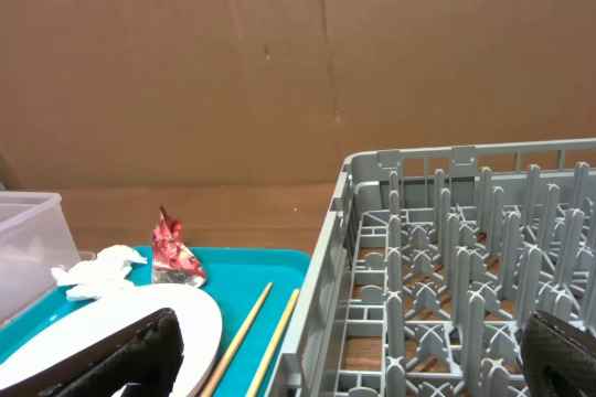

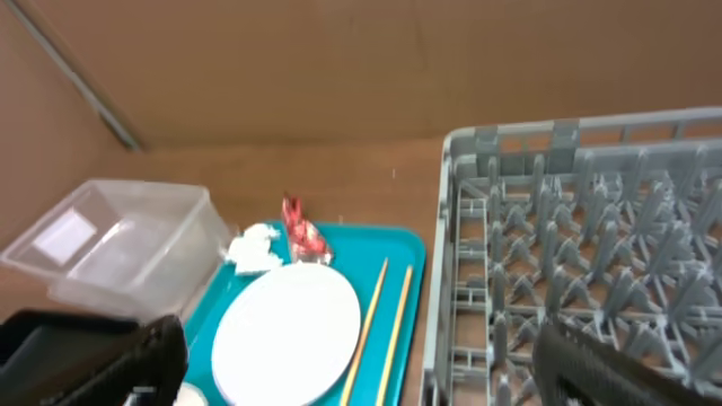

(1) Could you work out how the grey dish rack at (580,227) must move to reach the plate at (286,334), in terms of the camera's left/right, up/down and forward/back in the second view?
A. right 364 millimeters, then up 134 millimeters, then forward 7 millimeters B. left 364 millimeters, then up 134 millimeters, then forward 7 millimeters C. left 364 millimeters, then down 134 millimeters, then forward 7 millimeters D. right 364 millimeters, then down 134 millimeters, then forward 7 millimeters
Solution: C
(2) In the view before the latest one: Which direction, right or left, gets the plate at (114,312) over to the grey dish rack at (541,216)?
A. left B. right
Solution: B
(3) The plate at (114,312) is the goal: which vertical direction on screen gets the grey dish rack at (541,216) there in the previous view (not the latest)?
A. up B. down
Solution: B
